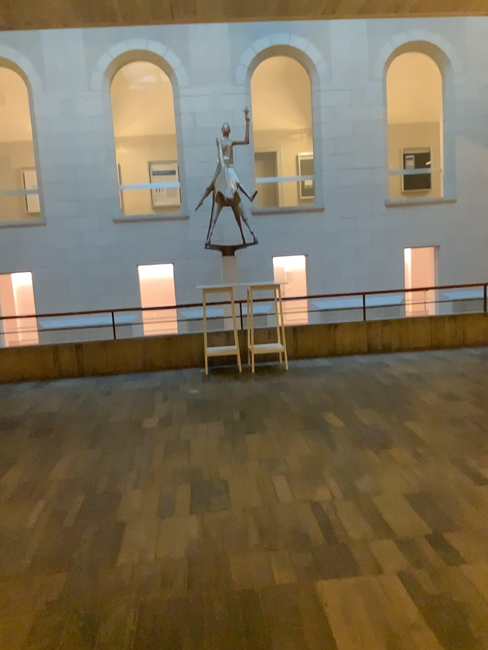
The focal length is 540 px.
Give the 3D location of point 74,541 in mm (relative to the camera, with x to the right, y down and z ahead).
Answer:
(-960, 1266, 3064)

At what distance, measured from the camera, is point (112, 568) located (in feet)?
9.05

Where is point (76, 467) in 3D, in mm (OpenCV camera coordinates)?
(-1283, 1151, 4160)

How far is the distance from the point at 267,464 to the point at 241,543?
1.07m

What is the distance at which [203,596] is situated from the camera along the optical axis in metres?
2.49

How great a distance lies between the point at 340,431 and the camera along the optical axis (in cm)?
458

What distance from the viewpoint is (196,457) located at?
4.22 meters

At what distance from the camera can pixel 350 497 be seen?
3.39 m

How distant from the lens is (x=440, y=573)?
8.41 feet

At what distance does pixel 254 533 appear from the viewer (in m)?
3.03

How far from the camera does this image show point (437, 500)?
330cm

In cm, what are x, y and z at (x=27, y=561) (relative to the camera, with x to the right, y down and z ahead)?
(-115, 130, 289)

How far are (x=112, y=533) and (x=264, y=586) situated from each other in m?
1.04

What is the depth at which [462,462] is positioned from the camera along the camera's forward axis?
12.5 ft

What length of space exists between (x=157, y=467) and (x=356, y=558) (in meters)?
1.81
